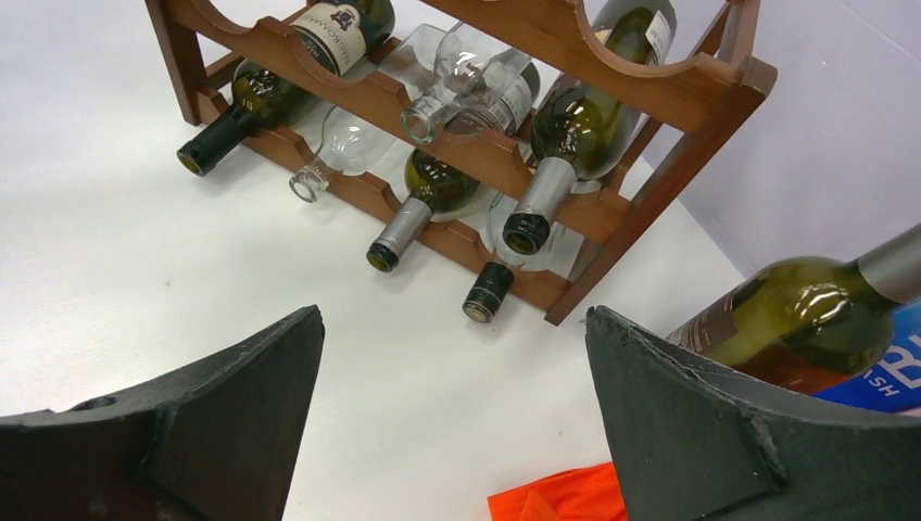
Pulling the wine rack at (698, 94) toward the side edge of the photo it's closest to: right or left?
Right.
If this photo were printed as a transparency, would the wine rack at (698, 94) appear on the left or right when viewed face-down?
Left.
